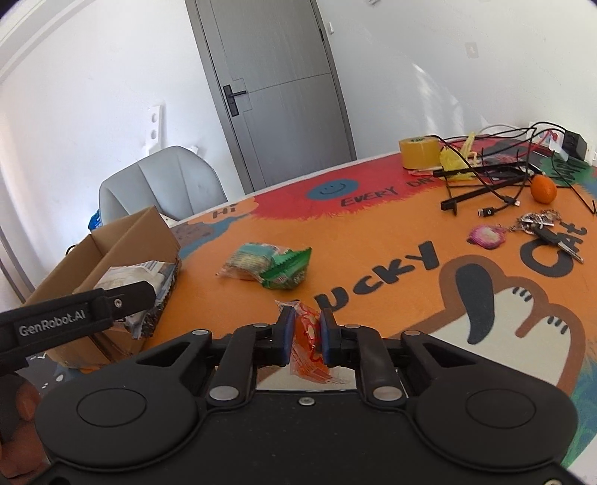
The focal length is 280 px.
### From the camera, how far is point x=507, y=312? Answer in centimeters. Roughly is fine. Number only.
18

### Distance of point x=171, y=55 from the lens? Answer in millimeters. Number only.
1406

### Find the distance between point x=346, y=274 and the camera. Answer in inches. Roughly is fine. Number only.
11

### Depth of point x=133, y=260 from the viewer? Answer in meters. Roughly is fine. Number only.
0.26

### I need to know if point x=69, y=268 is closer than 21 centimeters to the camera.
No.

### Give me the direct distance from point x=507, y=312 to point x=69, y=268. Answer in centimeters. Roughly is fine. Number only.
52

